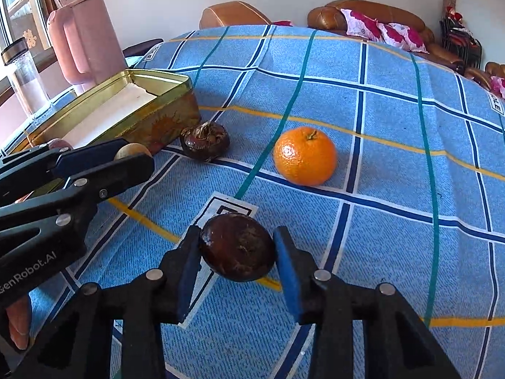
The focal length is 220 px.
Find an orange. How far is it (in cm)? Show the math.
Pixel: (305, 155)
Edge pixels: (278, 138), (331, 174)
Apparent span = √((331 − 278)² + (174 − 138)²) = 64 px
True span ≈ 4.7 cm
Depth = focal length × true span / apparent span = 220 × 4.7 / 64 = 16.2 cm
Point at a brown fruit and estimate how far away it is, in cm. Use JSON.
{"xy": [238, 249], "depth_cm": 10.0}
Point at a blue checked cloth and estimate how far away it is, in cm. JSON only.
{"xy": [419, 208], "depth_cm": 12.8}
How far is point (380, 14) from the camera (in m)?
1.712
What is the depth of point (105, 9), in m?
0.305
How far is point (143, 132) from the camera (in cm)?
19.8
